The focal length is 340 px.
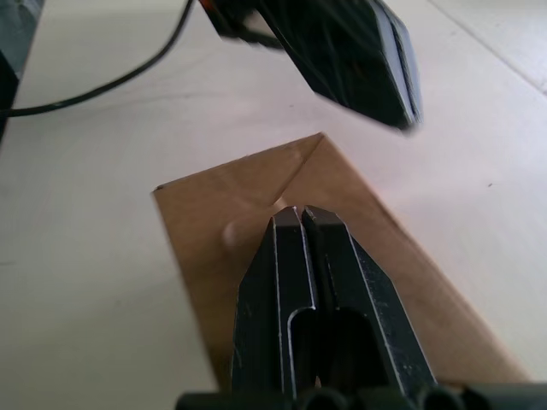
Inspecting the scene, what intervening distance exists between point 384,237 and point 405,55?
5.4 centimetres

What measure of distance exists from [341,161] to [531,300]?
0.356ft

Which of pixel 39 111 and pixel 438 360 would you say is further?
pixel 39 111

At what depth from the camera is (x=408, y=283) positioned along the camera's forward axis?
0.092m

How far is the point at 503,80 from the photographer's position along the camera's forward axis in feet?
0.805

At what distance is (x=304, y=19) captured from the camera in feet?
0.319

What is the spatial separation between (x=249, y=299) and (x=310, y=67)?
0.076 meters

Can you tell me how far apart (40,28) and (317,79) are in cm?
30.6

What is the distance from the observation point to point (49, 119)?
0.717 feet

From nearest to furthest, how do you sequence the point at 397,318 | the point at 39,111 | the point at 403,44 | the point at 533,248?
the point at 397,318 → the point at 403,44 → the point at 533,248 → the point at 39,111

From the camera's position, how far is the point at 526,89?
0.787ft

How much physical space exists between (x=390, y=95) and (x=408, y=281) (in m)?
0.053

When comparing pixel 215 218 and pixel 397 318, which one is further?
pixel 215 218

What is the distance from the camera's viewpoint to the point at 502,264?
15.7 cm

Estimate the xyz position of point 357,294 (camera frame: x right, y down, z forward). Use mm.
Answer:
(16, 17, 63)

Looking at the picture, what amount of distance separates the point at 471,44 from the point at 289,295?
30.4 cm

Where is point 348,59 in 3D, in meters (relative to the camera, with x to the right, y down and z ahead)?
(0.022, -0.042, 0.097)

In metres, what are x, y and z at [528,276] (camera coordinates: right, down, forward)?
(0.117, 0.033, 0.153)

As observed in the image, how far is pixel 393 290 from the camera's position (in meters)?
0.065

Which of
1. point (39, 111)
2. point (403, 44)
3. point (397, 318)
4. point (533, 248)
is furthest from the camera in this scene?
point (39, 111)

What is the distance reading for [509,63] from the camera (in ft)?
0.849

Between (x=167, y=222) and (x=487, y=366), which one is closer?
(x=487, y=366)

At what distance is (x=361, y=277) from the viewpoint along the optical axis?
0.219ft
